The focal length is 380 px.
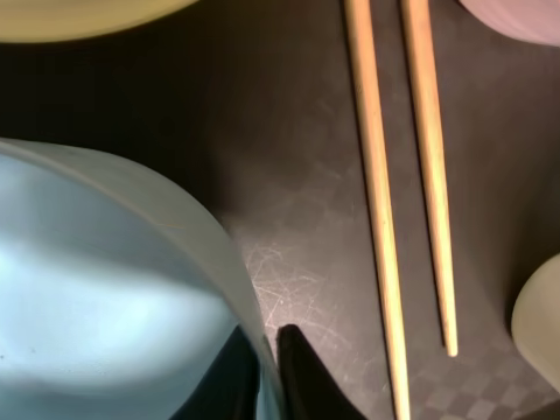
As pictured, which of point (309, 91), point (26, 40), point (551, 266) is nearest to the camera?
point (26, 40)

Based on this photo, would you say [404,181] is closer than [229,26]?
No

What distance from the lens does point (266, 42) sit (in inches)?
4.62

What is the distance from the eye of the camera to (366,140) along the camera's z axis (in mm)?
132

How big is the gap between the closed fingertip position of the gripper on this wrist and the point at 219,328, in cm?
2.6

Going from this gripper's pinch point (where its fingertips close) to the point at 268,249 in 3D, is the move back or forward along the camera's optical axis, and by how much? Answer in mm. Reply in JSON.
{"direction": "forward", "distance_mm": 40}

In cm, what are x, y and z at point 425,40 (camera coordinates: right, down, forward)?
(4.8, -5.6, 12.7)

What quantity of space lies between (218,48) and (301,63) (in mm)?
27

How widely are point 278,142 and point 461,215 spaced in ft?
0.256

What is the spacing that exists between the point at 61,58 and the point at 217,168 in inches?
2.17

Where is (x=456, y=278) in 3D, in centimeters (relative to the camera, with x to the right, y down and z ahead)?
(7.2, 2.8, 15.6)

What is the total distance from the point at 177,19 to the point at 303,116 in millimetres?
48

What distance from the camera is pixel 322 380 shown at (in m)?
0.065

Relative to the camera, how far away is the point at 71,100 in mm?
109

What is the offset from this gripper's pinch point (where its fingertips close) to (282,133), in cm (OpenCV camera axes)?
(0.6, -5.9, 3.1)

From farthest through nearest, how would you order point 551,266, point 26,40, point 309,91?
point 551,266
point 309,91
point 26,40

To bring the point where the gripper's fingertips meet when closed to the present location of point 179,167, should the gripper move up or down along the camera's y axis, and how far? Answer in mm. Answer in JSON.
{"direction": "up", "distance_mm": 48}

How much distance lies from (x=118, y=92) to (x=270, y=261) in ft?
0.245

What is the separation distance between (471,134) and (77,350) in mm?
156

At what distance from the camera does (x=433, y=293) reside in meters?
0.156

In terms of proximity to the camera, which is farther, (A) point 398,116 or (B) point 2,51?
(A) point 398,116

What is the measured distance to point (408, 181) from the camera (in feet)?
0.460

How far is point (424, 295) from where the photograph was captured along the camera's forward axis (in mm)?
155

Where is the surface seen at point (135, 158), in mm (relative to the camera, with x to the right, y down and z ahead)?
(-46, -16, 118)

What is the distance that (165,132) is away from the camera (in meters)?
0.118

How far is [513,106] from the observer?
142mm

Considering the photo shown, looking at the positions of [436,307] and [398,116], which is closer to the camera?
[398,116]
